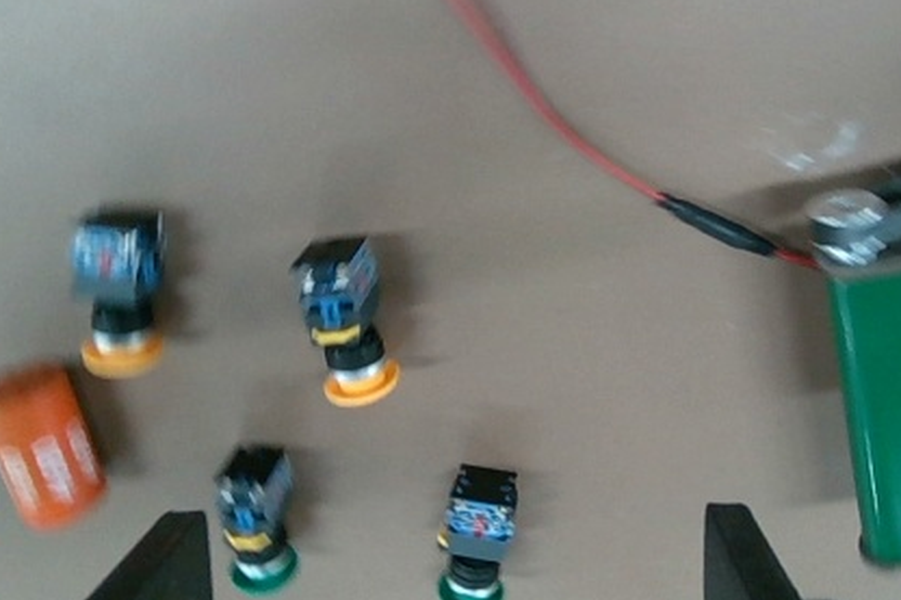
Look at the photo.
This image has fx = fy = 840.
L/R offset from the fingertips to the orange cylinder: Left by 9.7 inches.
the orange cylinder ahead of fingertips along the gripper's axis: 10.5 inches.
